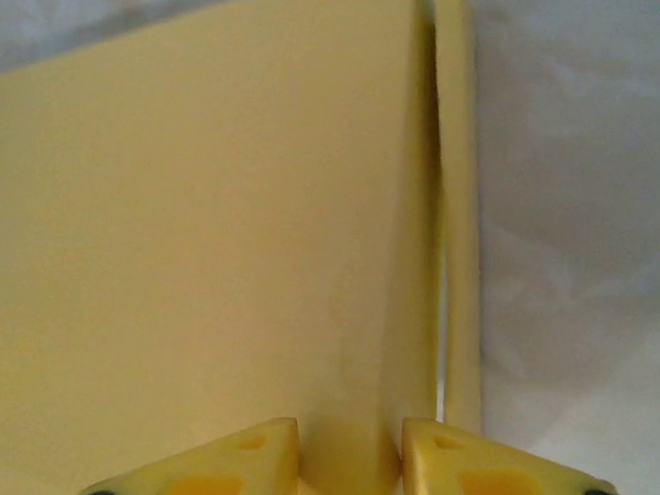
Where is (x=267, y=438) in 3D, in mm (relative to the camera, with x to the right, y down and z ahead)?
(-11, 32, 80)

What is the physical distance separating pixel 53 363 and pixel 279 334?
0.09m

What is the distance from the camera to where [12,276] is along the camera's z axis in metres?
0.17

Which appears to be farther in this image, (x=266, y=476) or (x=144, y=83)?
(x=144, y=83)

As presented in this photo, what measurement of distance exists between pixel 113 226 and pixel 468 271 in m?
0.10

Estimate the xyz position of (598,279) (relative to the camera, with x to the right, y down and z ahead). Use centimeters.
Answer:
(6.8, 0.8, 11.7)

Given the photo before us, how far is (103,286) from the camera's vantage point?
0.472ft

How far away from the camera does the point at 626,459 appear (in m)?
0.12

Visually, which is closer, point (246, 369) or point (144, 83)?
point (246, 369)

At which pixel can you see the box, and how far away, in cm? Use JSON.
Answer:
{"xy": [204, 244], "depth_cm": 12.8}

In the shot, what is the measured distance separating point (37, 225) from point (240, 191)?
0.09 m

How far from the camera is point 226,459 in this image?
0.07 m

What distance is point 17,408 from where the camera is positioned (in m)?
0.15

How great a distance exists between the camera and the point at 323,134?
0.12m

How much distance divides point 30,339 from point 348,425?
0.385 feet

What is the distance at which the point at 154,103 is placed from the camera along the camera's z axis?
147mm

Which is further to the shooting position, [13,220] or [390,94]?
[13,220]

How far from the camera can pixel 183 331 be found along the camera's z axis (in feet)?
0.41
